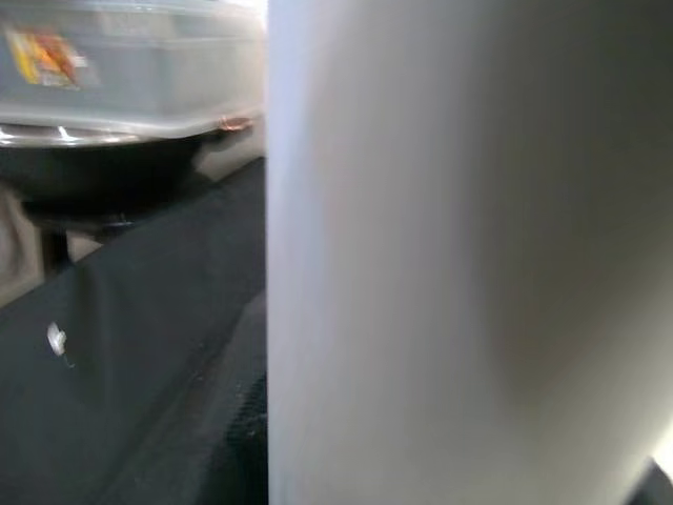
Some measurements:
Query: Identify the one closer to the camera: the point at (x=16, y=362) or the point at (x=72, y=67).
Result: The point at (x=16, y=362).
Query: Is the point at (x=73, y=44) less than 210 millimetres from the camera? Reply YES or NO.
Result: NO.
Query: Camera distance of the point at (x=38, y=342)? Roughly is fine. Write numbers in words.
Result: Two hundred ninety-five millimetres.
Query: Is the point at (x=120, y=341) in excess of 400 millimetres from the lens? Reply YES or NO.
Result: NO.
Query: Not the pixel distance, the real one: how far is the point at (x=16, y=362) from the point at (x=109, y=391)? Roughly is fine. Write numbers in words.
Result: Seventy-five millimetres.
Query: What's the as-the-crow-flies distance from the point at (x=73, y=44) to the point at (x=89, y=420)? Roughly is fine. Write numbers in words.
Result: Four hundred sixty millimetres.
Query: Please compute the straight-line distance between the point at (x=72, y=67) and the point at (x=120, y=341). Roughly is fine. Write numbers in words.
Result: Four hundred six millimetres.
